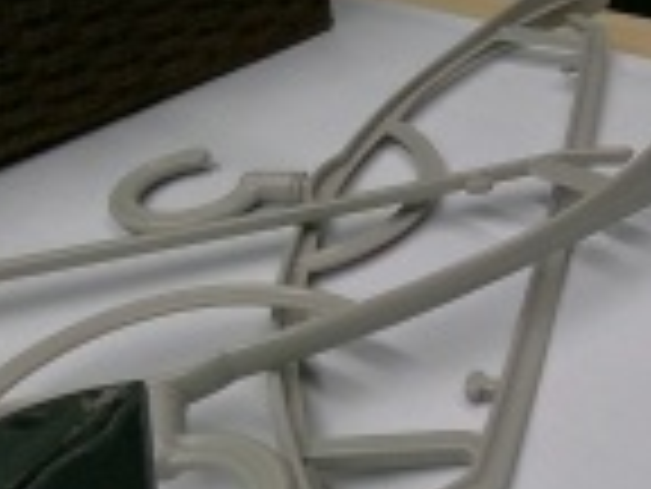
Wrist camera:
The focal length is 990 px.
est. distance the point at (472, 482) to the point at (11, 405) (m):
0.146
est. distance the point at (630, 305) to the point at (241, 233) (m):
0.154
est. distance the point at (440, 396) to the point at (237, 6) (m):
0.302
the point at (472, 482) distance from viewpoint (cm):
25.8
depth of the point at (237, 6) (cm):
53.6
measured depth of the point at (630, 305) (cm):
31.4
